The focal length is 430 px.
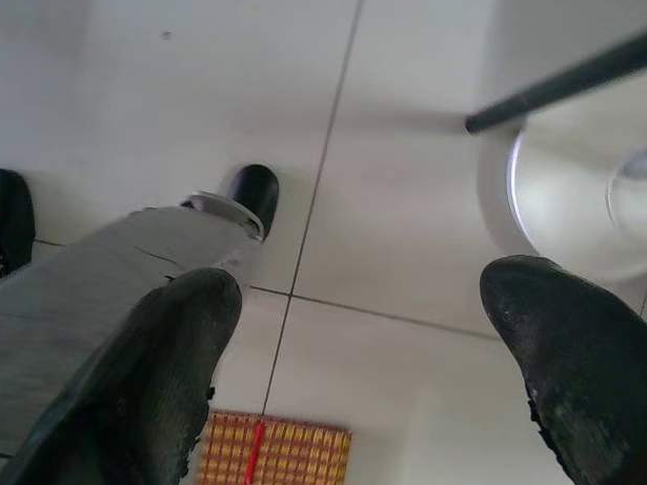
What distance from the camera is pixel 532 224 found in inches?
22.96

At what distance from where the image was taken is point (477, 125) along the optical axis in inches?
22.40

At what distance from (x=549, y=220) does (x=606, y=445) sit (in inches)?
23.07

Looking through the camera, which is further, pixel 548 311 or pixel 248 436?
pixel 248 436

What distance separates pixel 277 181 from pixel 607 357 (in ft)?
1.83

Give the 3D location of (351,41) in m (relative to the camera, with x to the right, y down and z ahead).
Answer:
(0.039, -0.276, 0.582)

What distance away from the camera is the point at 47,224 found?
1.885 feet

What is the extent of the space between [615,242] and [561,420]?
62.9 cm

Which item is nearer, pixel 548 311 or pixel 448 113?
pixel 548 311

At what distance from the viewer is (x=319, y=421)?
0.65 metres

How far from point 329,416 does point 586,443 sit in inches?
24.76

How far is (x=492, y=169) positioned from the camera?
24.14 inches

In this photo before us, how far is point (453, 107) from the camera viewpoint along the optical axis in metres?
0.60

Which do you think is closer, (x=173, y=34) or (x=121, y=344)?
(x=121, y=344)

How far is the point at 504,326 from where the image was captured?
0.09 meters

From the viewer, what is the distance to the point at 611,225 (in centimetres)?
58.1

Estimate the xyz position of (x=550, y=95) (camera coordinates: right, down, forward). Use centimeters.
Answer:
(22.0, -14.3, 40.9)

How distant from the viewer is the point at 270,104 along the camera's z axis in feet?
1.92

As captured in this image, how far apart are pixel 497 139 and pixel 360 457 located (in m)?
0.52

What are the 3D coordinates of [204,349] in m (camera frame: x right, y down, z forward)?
(-0.024, 0.021, 0.086)

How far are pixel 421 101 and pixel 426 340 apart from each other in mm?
357
